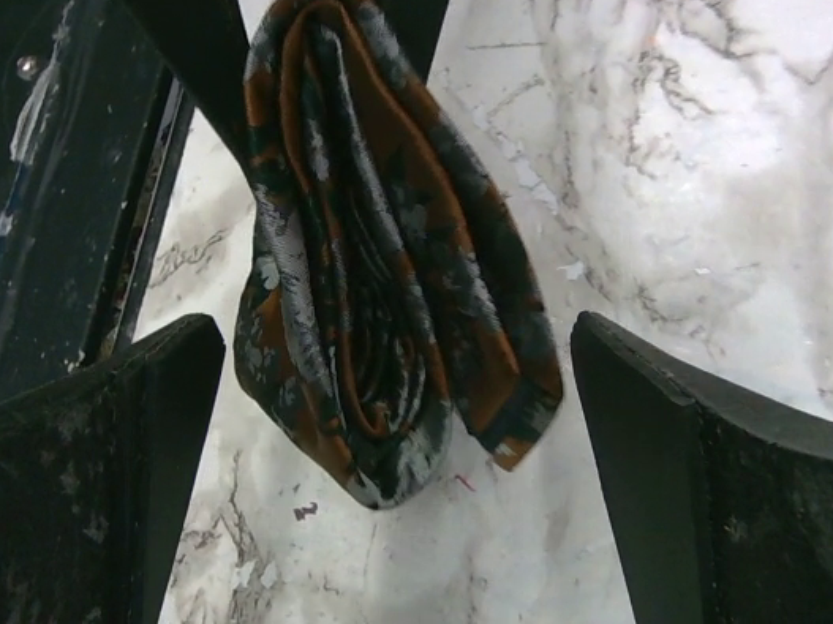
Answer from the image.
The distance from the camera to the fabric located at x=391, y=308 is 14.8 centimeters.
